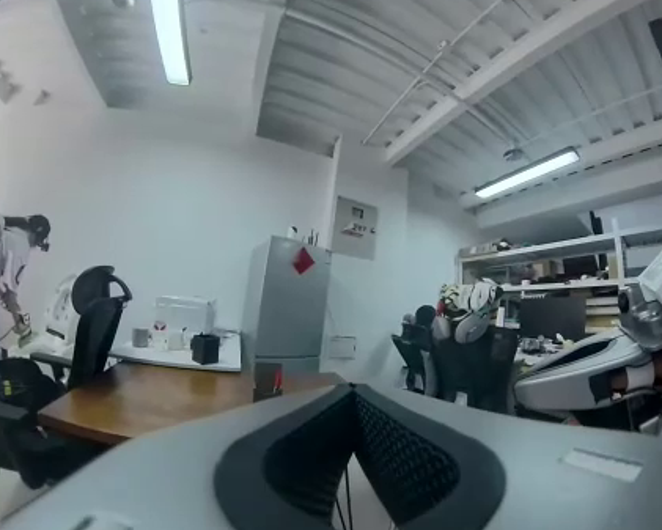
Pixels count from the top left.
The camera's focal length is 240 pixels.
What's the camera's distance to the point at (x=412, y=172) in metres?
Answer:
3.04
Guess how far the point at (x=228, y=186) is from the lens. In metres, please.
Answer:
2.17
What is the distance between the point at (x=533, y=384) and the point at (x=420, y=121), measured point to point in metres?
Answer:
2.57
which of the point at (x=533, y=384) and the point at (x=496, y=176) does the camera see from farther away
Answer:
point at (x=496, y=176)
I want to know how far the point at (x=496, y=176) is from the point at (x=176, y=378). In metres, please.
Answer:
3.84
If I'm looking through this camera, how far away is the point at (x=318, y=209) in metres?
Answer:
2.49
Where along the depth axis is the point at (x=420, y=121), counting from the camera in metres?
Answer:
2.07
